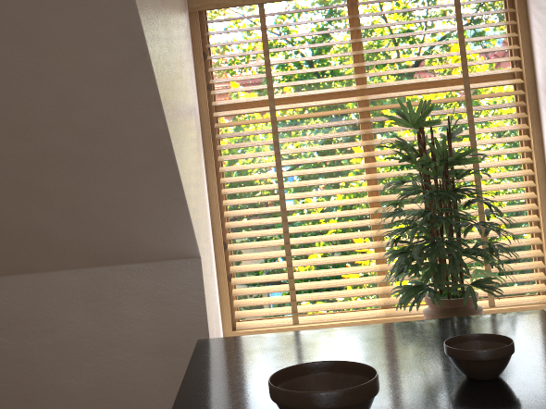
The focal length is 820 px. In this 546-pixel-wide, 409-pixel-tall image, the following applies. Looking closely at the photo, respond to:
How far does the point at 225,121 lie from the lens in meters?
3.67

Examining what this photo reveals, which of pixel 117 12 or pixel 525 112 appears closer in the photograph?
pixel 117 12

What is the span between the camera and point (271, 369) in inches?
81.2

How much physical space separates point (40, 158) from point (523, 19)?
2.19 metres

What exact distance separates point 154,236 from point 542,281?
5.84ft

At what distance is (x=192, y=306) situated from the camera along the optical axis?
305cm

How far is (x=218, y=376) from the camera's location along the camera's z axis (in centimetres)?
205

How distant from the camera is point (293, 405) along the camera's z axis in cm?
151

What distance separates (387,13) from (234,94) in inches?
29.6

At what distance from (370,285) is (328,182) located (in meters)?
0.51

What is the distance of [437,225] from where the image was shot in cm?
328

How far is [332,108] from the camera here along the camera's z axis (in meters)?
3.67

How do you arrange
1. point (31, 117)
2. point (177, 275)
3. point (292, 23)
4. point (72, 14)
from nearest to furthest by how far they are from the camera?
point (72, 14) → point (31, 117) → point (177, 275) → point (292, 23)

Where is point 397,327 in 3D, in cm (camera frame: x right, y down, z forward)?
(35, 34, 239)

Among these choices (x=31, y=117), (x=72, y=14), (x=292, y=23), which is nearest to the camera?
(x=72, y=14)

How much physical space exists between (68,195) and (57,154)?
214mm

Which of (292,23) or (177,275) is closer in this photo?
(177,275)

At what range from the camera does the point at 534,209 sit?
3567mm

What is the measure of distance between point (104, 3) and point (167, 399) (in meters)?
1.62

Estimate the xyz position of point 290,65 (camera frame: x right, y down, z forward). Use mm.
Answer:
(77, -623, 3655)

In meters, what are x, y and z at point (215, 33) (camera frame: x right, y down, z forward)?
(-0.25, -0.74, 3.52)

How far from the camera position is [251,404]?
1.80 meters

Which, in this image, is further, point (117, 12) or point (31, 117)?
point (31, 117)
